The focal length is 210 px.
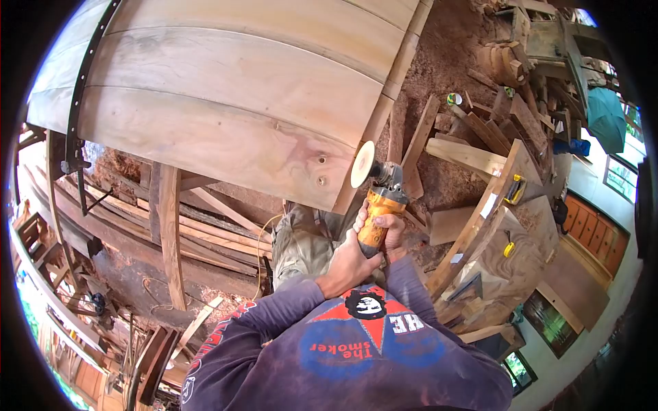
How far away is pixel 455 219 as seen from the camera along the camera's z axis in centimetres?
166.9

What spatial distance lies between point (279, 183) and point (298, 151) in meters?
0.08

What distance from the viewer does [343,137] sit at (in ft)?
1.33

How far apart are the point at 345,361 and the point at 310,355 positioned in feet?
0.15

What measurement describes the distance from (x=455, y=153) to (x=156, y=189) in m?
1.33

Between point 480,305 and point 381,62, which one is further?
point 480,305

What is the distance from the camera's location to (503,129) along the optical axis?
44.71 inches

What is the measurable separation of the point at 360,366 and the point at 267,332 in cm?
22.5

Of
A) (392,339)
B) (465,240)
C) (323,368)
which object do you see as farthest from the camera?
(465,240)

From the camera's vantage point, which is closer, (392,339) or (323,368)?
(323,368)

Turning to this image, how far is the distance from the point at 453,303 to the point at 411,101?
120.1 centimetres

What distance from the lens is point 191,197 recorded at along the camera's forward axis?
3.504ft

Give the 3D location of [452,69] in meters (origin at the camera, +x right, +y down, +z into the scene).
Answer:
(0.890, -1.032, 1.097)

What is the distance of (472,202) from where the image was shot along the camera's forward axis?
167.4cm

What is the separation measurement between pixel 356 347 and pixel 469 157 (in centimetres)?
108.4

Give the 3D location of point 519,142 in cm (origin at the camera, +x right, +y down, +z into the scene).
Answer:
(76.3, -27.3, 56.0)

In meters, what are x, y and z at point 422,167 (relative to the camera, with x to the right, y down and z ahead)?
(0.638, -0.297, 1.354)

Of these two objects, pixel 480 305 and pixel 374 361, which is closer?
pixel 374 361

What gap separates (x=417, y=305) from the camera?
15.70 inches

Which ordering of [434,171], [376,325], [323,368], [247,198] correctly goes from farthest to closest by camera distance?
[434,171]
[247,198]
[376,325]
[323,368]

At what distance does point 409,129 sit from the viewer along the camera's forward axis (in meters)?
1.27

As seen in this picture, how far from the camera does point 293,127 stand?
0.38m

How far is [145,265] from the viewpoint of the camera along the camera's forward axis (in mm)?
1257
